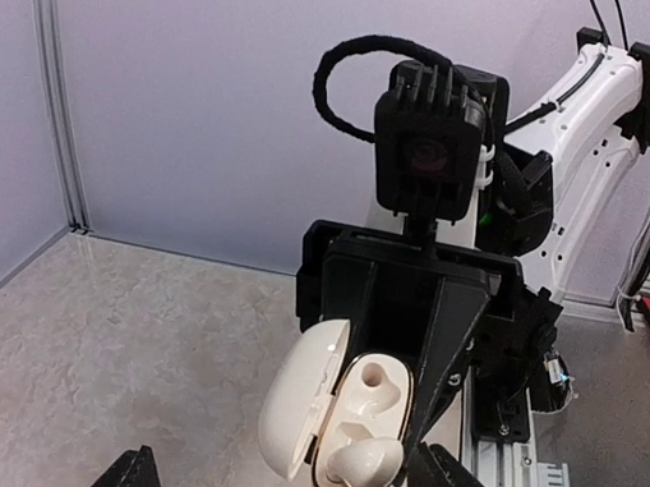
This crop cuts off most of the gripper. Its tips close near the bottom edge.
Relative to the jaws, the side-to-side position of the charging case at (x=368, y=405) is 1.0 inches to the right.
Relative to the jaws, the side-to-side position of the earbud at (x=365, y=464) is 0.9 inches to the right.
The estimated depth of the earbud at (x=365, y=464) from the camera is 4.2 inches.
